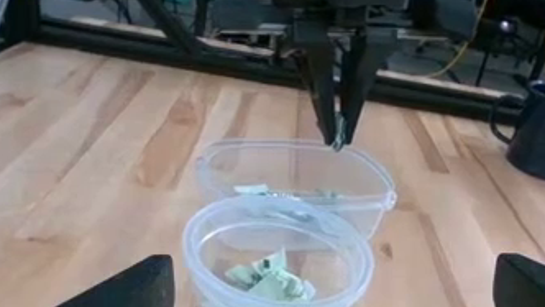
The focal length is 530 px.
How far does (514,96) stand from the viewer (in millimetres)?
767

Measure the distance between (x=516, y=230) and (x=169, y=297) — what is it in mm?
435

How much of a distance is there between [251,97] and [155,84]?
11.7 centimetres

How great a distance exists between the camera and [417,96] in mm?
739

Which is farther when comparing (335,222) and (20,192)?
(20,192)

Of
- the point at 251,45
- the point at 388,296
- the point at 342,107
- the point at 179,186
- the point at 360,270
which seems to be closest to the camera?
the point at 360,270

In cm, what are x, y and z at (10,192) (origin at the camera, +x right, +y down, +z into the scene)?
(-19.1, 2.9, 39.8)

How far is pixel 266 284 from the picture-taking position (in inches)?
12.16

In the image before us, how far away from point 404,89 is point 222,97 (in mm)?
262

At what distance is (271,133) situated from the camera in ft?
1.895

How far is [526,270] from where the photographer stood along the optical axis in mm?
94

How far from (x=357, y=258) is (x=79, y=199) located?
215 mm

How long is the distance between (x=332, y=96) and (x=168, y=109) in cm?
26.5

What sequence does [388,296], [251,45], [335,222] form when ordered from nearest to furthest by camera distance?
[335,222] → [388,296] → [251,45]

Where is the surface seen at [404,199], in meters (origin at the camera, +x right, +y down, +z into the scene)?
(0.122, 0.043, 0.486)

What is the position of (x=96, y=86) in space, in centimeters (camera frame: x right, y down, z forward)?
(-19.9, -7.5, 62.2)

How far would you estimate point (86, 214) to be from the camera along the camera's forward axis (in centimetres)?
38.8

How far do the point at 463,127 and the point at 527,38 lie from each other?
10.913 ft

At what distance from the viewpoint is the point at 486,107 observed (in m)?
0.743

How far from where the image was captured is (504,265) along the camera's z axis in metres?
0.101

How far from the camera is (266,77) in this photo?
72.9 cm

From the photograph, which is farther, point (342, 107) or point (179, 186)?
point (179, 186)

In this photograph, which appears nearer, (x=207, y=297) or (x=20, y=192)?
(x=207, y=297)
